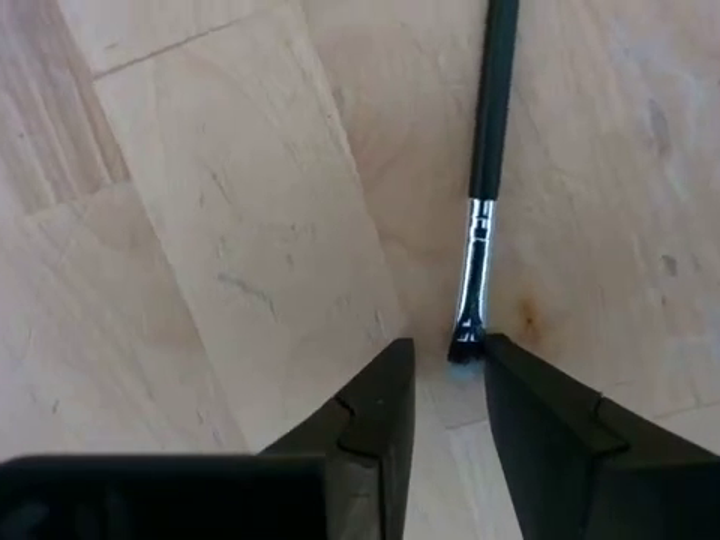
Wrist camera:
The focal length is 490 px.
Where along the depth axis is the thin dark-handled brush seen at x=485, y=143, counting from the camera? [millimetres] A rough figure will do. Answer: I'd say 94 millimetres.
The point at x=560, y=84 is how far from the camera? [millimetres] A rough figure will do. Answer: Close to 91 millimetres.
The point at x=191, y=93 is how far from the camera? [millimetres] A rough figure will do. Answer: It's about 101 millimetres away.
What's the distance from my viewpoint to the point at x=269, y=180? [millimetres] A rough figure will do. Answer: That's 104 millimetres.
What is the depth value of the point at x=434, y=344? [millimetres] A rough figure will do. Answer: About 109 millimetres from the camera.
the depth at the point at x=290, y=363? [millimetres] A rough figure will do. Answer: Approximately 115 millimetres.
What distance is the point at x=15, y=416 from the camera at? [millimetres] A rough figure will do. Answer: The camera is 126 millimetres from the point at x=15, y=416.
